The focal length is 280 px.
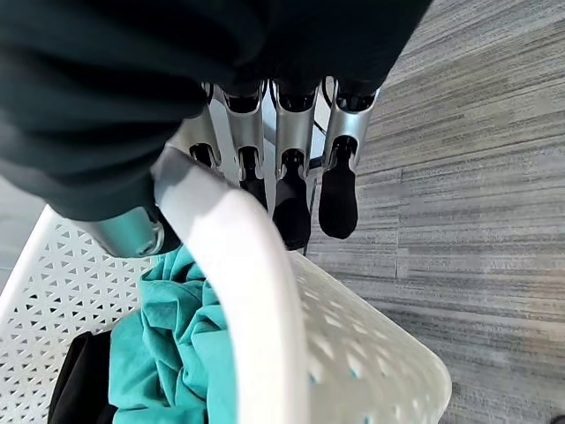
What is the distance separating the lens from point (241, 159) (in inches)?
5.01

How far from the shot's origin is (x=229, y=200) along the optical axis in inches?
2.80

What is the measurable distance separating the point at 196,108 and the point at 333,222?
0.228 feet

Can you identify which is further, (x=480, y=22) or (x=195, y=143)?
(x=480, y=22)

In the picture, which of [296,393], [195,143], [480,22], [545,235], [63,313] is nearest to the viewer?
[296,393]

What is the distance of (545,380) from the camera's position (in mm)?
448

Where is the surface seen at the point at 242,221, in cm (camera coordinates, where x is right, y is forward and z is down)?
(-0.7, 6.8, -0.1)

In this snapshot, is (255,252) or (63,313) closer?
(255,252)

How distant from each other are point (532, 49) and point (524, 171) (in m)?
0.298

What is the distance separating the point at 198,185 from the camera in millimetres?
75

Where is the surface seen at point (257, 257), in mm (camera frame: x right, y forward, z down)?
(-3, 65, 8)

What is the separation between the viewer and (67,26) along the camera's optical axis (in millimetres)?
39

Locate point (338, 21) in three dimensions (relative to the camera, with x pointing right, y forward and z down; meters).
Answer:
(0.016, 0.062, -0.045)

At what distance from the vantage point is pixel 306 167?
13.0 cm

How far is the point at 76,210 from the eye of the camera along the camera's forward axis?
6.3cm

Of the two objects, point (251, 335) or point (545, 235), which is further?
point (545, 235)

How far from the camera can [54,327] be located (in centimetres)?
22.5

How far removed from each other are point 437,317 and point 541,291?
0.579 ft

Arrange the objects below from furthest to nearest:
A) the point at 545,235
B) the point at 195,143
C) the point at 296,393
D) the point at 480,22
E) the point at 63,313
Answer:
the point at 480,22, the point at 545,235, the point at 63,313, the point at 195,143, the point at 296,393

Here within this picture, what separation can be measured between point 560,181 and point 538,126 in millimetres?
128

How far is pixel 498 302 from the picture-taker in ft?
1.711

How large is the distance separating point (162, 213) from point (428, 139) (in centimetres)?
78.6

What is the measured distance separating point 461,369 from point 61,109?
69.3 cm
